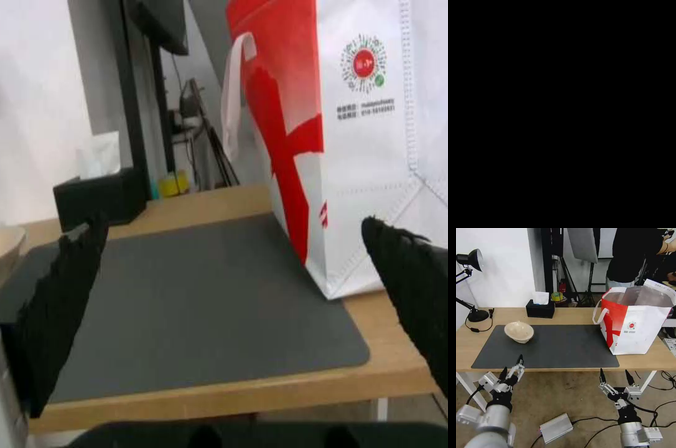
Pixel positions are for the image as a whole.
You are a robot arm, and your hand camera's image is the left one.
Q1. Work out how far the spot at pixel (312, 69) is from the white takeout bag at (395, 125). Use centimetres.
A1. Looks like 9.8 cm.

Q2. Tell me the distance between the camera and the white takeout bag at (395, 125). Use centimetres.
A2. The depth is 32.6 cm.

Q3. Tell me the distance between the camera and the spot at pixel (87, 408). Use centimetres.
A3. Looks like 30.0 cm.

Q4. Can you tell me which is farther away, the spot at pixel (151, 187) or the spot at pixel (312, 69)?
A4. Farther: the spot at pixel (151, 187)

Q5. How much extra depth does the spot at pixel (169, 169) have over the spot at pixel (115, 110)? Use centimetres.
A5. Just about 49.0 cm.

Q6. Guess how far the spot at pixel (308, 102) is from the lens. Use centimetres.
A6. It's roughly 33.3 cm from the lens.

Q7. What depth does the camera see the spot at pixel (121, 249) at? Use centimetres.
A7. 62.1 cm, roughly.

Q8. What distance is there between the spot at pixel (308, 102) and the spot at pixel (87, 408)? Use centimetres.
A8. Roughly 33.8 cm in a straight line.

